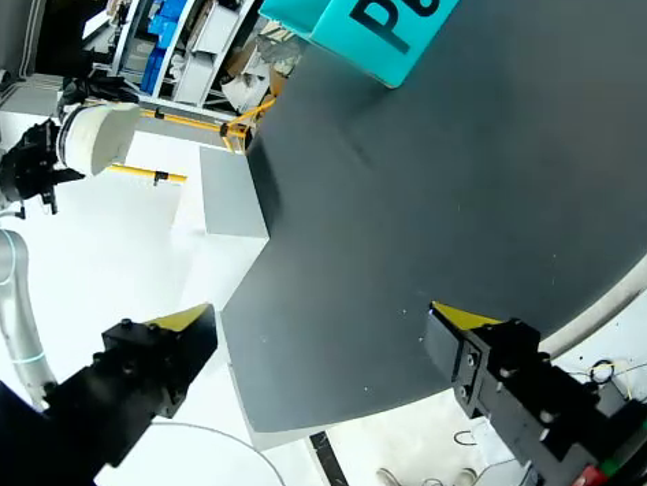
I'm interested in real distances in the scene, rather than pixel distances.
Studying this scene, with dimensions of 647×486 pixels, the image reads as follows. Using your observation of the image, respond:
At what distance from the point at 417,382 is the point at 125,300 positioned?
1.658 m

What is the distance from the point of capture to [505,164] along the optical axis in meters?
0.240

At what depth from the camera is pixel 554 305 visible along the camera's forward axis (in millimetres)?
197

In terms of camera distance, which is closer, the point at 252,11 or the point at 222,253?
the point at 222,253

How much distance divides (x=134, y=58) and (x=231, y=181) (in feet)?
8.119

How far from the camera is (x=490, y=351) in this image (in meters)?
0.065

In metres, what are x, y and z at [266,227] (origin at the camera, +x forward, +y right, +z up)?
(0.617, -0.125, 0.032)

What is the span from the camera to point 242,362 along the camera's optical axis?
0.701 m

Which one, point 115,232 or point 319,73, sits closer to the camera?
point 319,73

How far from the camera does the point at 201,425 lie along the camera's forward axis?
123.0 centimetres

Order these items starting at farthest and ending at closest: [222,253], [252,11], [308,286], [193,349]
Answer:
[252,11], [222,253], [308,286], [193,349]

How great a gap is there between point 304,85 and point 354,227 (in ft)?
1.130

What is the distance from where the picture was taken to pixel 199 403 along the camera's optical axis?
1.283m

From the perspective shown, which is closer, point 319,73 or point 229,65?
point 319,73

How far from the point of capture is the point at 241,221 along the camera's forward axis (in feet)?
1.919

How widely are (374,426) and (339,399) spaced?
1.187 metres

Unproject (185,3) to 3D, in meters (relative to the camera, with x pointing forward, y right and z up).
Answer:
(1.333, -1.011, 1.675)

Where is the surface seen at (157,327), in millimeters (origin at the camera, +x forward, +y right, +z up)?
(83, -55, -30)

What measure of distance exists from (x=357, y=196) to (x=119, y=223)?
5.788ft

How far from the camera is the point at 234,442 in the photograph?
127.3 centimetres

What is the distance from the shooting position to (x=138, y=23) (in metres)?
1.567

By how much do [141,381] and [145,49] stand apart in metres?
2.948

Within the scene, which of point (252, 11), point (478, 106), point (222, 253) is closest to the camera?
point (478, 106)
